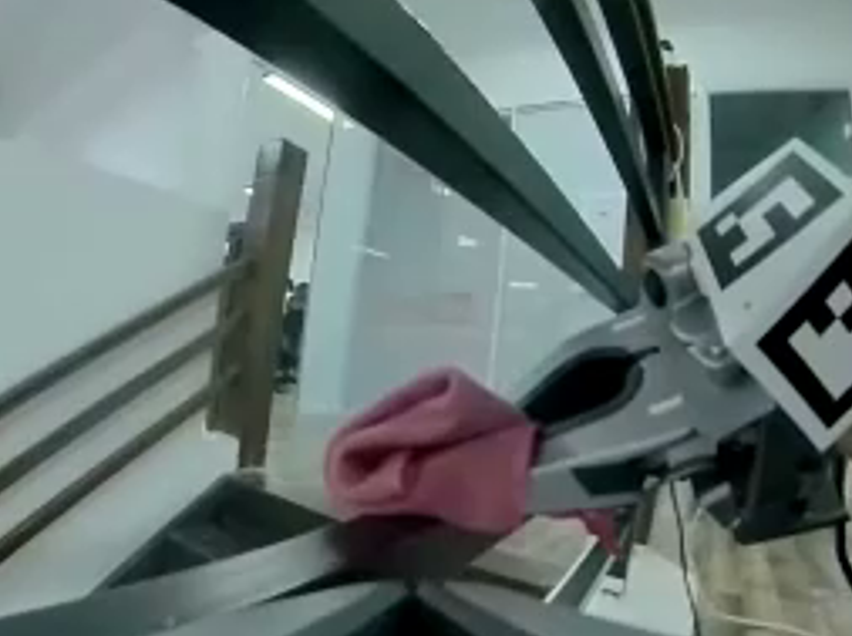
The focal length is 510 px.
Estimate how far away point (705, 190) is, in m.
2.514
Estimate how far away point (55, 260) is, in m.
1.195
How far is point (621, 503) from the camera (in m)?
0.191
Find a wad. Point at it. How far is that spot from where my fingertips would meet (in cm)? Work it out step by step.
Where the fingertips would meet: pixel (446, 579), depth ≈ 11.0 cm
Wad: pixel (429, 452), depth ≈ 20.2 cm
Ahead = object depth - fingertip depth = 20.2 - 11.0 = 9.2 cm
Right of the fingertips ≈ -0.1 cm
Down from the fingertips ≈ -1.0 cm
Straight-line distance = √(ahead² + right² + down²) = √(9.2² + (-0.1)² + (-1.0)²) = 9.3 cm
